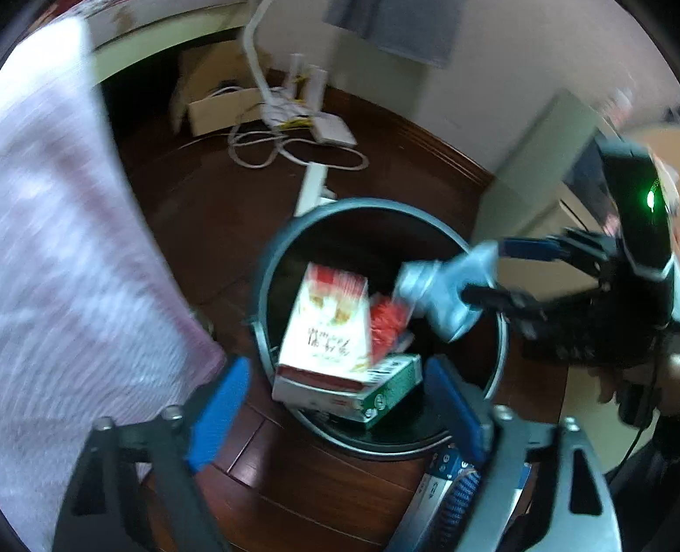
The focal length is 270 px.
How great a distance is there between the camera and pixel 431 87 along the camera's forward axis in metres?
0.575

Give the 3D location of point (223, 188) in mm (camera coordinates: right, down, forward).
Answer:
(-258, -197, 535)

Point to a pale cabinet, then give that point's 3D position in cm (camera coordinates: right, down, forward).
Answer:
(535, 182), at (36.7, -18.0, 38.0)

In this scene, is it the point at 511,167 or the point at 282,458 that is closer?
the point at 282,458

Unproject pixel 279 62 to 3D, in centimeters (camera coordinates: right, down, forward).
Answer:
(-20.4, -74.6, 69.5)

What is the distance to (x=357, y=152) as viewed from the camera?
67.5 cm

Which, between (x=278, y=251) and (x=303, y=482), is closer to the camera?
(x=278, y=251)

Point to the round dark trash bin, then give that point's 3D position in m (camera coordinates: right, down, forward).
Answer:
(273,269), at (-0.054, -0.005, 0.212)

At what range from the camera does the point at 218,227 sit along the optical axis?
0.491m

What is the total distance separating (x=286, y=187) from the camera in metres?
0.572

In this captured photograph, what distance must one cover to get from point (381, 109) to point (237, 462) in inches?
36.54

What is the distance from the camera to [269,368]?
0.567ft

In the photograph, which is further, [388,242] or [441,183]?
[441,183]

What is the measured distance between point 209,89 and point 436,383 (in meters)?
0.975

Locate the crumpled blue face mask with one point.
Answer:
[448, 291]

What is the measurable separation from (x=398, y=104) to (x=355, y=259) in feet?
1.983

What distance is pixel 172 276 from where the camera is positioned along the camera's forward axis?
1.397 ft

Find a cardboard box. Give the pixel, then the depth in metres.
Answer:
(216, 107), 0.544 metres

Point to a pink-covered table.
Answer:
[68,260]

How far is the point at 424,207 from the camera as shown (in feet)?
2.098

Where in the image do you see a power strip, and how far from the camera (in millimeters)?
[312, 190], 496 millimeters

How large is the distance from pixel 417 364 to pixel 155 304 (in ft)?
0.973

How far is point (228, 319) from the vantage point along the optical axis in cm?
41.7
